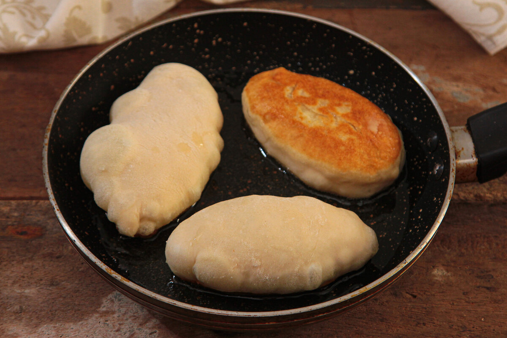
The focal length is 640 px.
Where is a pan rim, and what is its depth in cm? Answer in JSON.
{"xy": [216, 312], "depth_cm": 31.4}
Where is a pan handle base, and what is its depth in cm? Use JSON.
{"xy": [464, 155], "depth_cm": 38.1}
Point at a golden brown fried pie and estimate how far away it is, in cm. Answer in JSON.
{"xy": [324, 133], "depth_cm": 39.9}
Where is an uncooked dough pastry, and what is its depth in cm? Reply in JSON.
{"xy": [268, 245], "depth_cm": 34.8}
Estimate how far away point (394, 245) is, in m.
0.381
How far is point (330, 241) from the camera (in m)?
0.355
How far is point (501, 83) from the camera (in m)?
0.474
